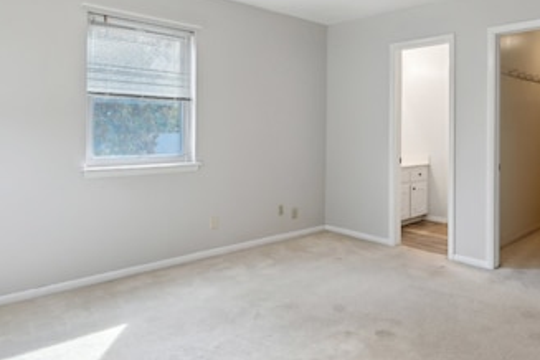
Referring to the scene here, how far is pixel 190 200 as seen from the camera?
14.0 feet

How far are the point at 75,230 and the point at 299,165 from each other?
7.76ft

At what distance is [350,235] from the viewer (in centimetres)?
503

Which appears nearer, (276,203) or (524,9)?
(524,9)

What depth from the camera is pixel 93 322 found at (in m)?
3.10

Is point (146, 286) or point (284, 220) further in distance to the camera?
point (284, 220)

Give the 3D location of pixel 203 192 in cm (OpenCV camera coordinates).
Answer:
(-59, 9, 435)

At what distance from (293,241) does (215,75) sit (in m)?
2.00

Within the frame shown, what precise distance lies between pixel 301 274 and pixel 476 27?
2.77 m

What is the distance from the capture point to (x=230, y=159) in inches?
177

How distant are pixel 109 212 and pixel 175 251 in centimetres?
72

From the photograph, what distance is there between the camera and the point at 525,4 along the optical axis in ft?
10.5

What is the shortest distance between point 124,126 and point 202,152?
2.42ft

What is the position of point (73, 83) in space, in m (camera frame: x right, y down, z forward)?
(-1.49, -0.78, 3.56)

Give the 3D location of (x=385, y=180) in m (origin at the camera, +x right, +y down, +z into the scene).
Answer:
(1.31, 0.00, 4.60)

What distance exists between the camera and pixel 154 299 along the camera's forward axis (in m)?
3.43

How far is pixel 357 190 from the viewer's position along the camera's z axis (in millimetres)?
4923

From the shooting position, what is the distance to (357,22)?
470cm

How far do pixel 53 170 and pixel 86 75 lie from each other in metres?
0.78

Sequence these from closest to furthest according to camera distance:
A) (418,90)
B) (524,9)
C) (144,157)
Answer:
(524,9)
(144,157)
(418,90)

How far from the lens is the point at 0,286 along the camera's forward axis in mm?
3464

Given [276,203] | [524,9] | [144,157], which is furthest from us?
[276,203]

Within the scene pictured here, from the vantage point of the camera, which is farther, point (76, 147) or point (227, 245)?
point (227, 245)
